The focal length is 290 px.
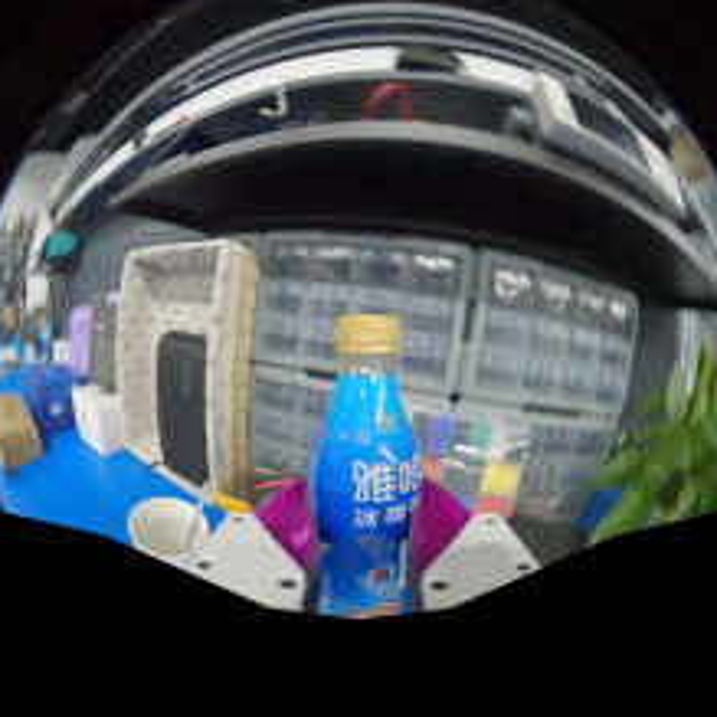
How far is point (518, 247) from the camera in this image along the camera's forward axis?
40.5cm

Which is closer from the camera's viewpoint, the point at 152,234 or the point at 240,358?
the point at 240,358

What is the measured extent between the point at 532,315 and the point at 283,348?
333 mm

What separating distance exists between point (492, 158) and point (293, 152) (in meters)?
0.205

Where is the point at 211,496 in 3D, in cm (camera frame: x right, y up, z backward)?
(-19.7, -18.3, -31.1)

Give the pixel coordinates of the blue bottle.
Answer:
[371,469]

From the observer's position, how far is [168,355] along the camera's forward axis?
1.059 feet

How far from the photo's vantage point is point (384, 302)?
351mm

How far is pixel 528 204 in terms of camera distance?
0.860 ft

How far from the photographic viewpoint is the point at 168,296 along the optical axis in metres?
0.408

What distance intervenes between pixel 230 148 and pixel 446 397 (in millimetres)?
403

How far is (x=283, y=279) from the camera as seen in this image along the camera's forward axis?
1.236ft

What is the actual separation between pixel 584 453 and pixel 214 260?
607 mm

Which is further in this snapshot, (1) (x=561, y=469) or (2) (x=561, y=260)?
(2) (x=561, y=260)

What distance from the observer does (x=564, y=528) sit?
236 millimetres

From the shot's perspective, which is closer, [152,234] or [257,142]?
[257,142]

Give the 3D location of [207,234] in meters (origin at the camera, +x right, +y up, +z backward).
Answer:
(-0.359, 0.295, -0.564)

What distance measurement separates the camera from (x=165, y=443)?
0.343 meters
